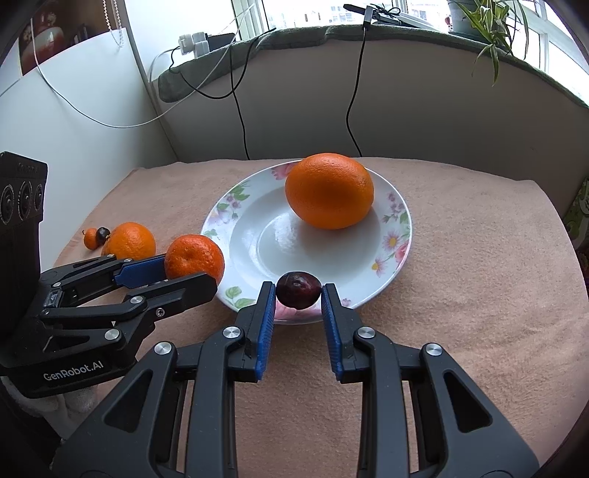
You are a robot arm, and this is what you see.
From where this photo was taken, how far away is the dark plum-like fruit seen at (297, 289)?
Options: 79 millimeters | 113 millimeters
113 millimeters
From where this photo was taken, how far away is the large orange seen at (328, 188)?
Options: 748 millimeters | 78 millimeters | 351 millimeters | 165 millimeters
165 millimeters
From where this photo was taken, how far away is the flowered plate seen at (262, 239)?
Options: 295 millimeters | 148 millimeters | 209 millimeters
209 millimeters
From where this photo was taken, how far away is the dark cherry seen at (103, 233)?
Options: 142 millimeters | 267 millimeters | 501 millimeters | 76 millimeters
267 millimeters
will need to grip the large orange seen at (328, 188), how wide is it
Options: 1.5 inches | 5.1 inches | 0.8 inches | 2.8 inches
2.8 inches
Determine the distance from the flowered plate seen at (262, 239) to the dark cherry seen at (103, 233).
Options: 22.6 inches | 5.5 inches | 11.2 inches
11.2 inches
